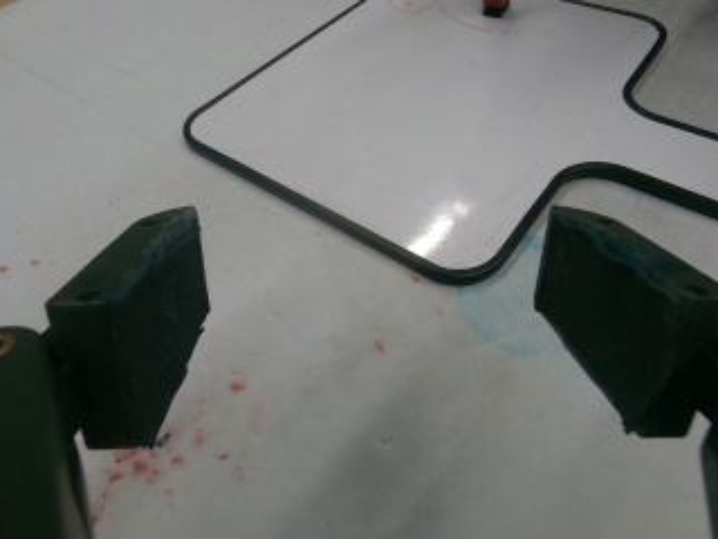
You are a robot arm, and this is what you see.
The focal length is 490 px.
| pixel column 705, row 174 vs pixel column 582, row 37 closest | pixel column 705, row 174 |
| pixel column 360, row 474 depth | 0.131 meters |
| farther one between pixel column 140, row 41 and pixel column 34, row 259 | pixel column 140, row 41 |
